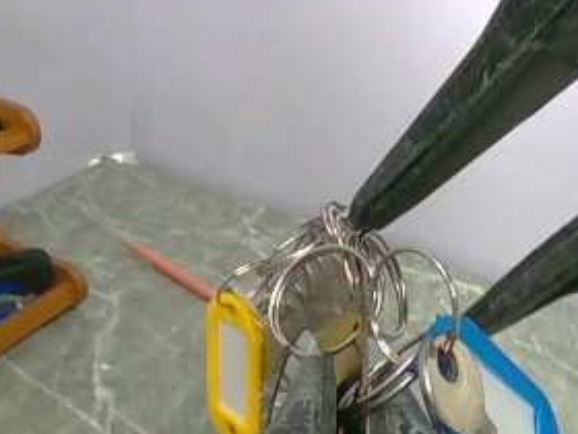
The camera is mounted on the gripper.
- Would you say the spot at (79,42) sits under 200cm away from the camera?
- Yes.
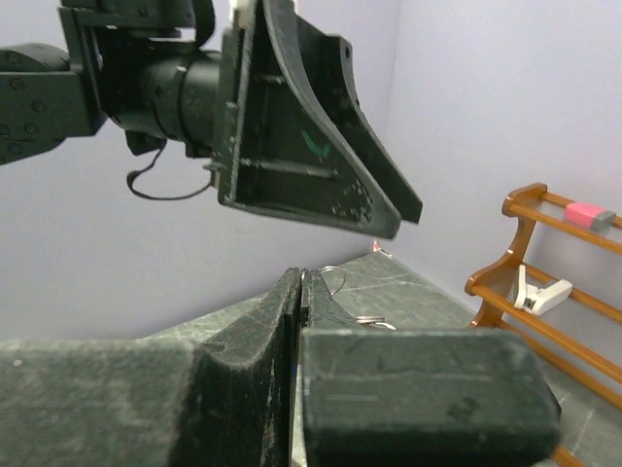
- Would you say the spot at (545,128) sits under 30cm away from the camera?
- No.
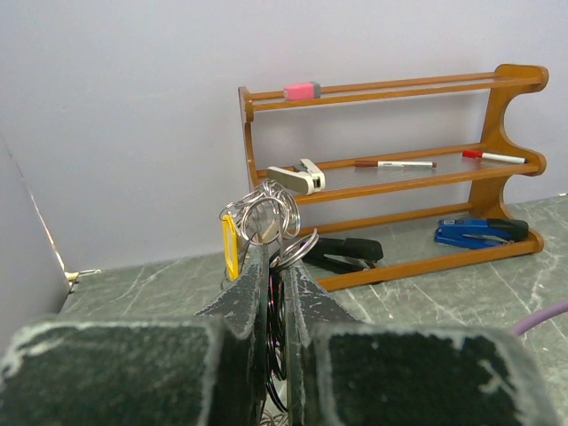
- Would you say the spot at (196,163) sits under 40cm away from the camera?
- No.
